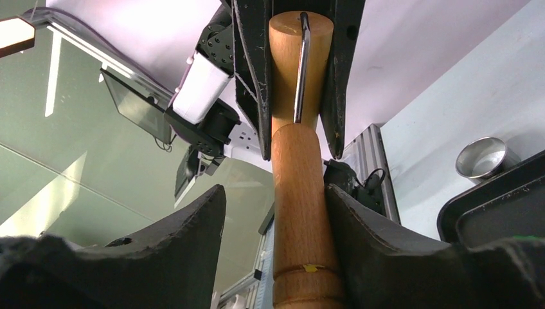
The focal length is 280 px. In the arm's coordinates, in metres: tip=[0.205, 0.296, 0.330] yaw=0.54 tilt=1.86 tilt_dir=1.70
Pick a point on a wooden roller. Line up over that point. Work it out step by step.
Wooden roller: at (305, 268)
Where the gripper would land: below the picture
Error right in the picture ~ 0.004 m
Error up in the picture ~ -0.054 m (as if seen from straight overhead; perspective puts the point's pixel above the landing spot)
Picture right, in the arm's axes = (cos(yaw), sin(yaw)) = (cos(0.54), sin(0.54)) = (0.858, 0.514)
Picture up, in the arm's axes = (-sin(yaw), cos(yaw)) = (-0.514, 0.858)
Move = error right * picture right + error up * picture up = 0.004 * (0.858, 0.514) + (-0.054) * (-0.514, 0.858) = (0.031, -0.044) m
New position = tip + move = (0.205, 0.296) + (0.031, -0.044) = (0.236, 0.252) m
Length of the move = sqrt(0.031**2 + (-0.044)**2) = 0.054 m
Lined up already (within 0.02 m)? 0.054 >= 0.02, so no
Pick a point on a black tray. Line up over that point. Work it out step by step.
Black tray: at (496, 212)
Where the gripper would land: below the picture
Error right in the picture ~ 0.063 m
Error up in the picture ~ 0.184 m
Picture right, in the arm's axes = (cos(yaw), sin(yaw)) = (cos(0.54), sin(0.54)) = (0.858, 0.514)
Picture up, in the arm's axes = (-sin(yaw), cos(yaw)) = (-0.514, 0.858)
Move = error right * picture right + error up * picture up = 0.063 * (0.858, 0.514) + 0.184 * (-0.514, 0.858) = (-0.041, 0.190) m
New position = tip + move = (0.205, 0.296) + (-0.041, 0.190) = (0.164, 0.486) m
Length of the move = sqrt((-0.041)**2 + 0.190**2) = 0.194 m
Lined up already (within 0.02 m)? 0.194 >= 0.02, so no
